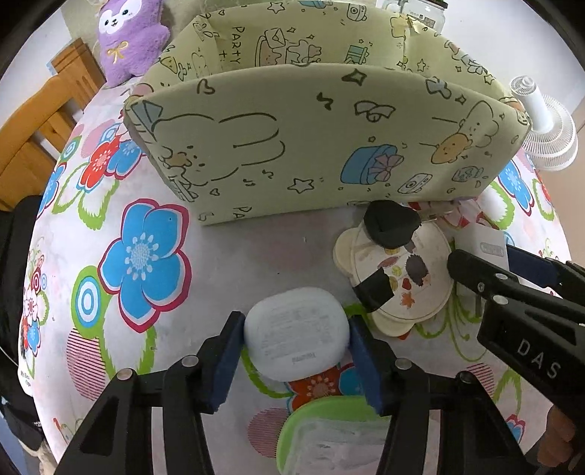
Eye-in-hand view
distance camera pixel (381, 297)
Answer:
It's 0.117 meters away.
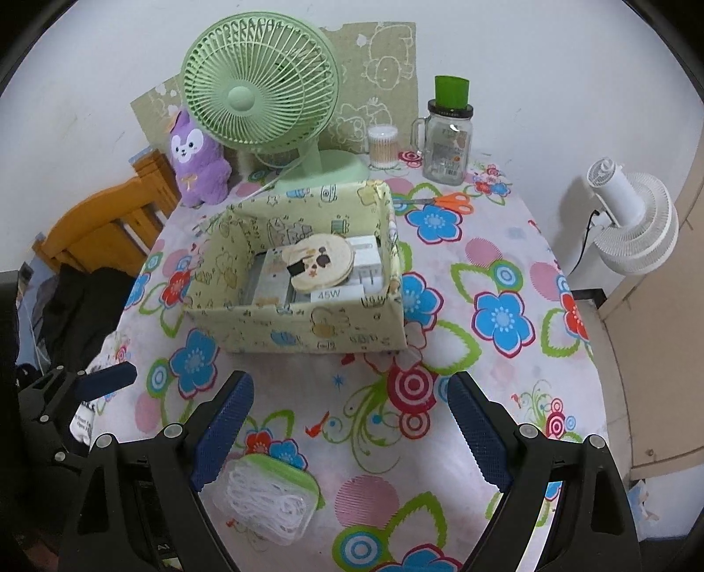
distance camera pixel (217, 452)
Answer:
It's 0.072 meters away.
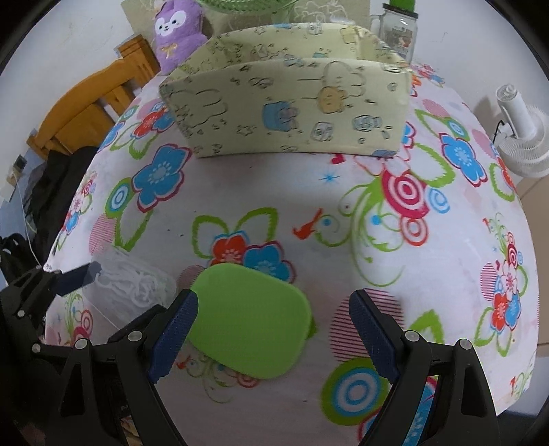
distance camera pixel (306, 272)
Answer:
It's 0.150 meters away.
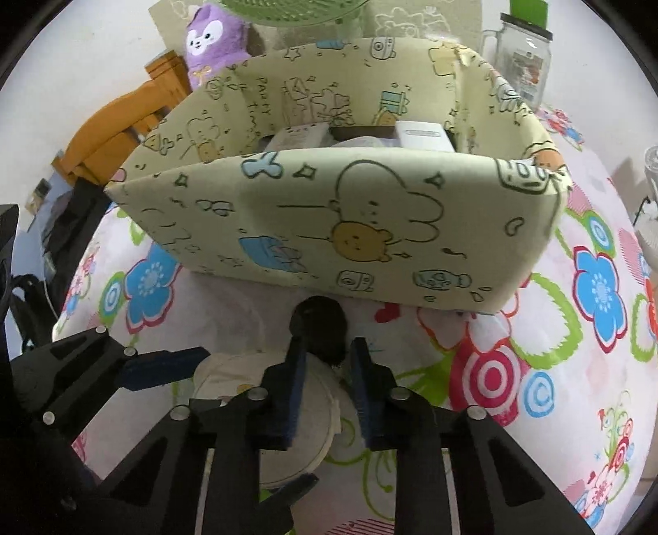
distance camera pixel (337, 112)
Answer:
It's 0.170 meters away.
